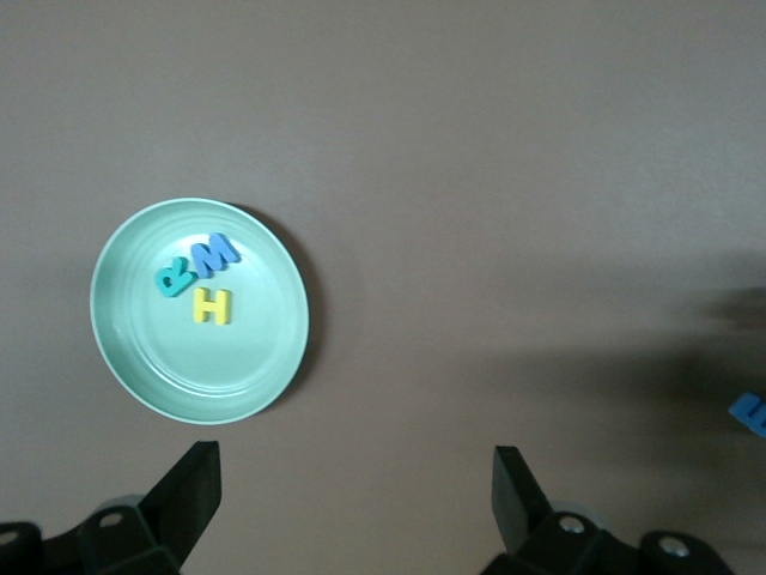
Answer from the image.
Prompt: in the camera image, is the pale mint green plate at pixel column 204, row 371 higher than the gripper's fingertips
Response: yes

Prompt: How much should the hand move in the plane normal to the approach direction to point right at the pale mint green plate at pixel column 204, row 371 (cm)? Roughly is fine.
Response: left 16 cm / down 3 cm

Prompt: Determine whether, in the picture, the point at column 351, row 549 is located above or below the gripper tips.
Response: below

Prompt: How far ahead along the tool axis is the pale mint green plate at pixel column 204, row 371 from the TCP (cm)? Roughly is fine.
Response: 26 cm

